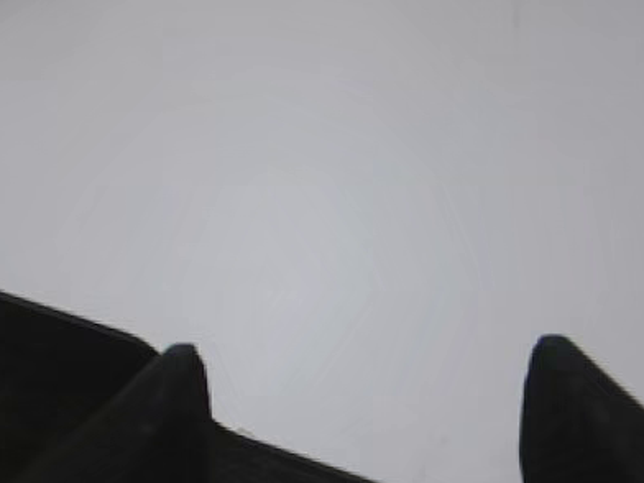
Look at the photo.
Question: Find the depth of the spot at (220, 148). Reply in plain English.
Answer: The spot at (220, 148) is at a depth of 37.7 centimeters.

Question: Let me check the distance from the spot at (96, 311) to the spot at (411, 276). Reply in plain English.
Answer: The distance from the spot at (96, 311) to the spot at (411, 276) is 13.4 centimeters.

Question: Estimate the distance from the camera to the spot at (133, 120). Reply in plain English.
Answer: The photo places the spot at (133, 120) at a depth of 38.9 centimeters.

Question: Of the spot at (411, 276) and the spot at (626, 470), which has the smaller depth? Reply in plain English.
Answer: The spot at (411, 276) and the spot at (626, 470) differ in depth, and the closer of them is the spot at (626, 470).

